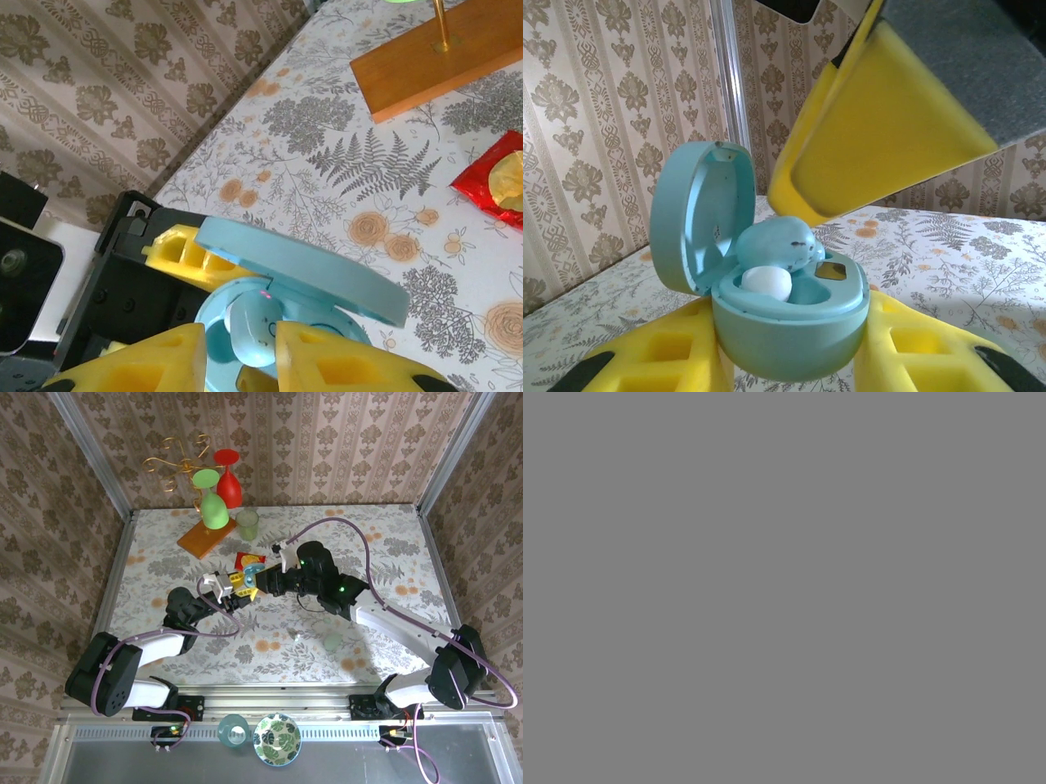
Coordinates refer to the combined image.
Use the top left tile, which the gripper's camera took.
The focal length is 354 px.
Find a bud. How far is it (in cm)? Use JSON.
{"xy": [252, 334], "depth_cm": 9.9}
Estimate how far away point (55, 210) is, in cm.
61.8
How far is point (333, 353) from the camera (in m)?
0.072
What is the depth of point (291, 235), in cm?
42.2
